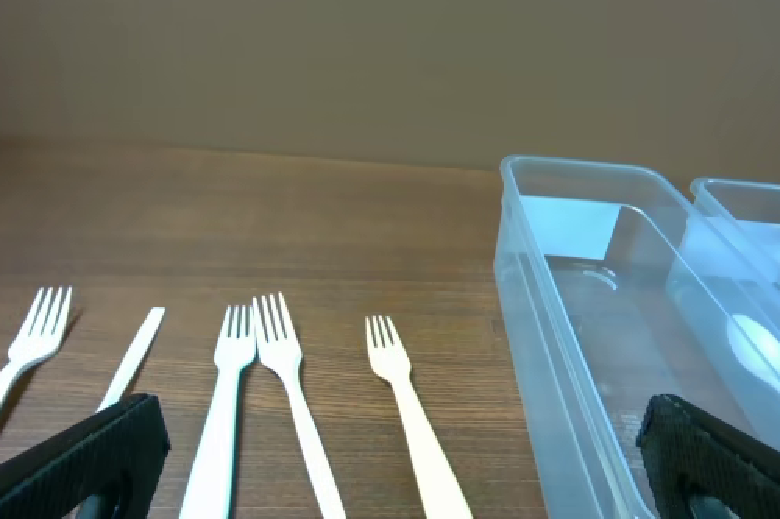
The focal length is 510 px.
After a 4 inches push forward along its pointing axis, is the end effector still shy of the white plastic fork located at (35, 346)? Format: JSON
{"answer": true}
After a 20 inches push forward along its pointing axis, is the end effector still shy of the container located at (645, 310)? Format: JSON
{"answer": false}
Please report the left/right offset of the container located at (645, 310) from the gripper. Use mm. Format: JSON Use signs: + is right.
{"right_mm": 194}
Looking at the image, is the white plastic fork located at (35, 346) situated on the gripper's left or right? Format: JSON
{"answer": "left"}
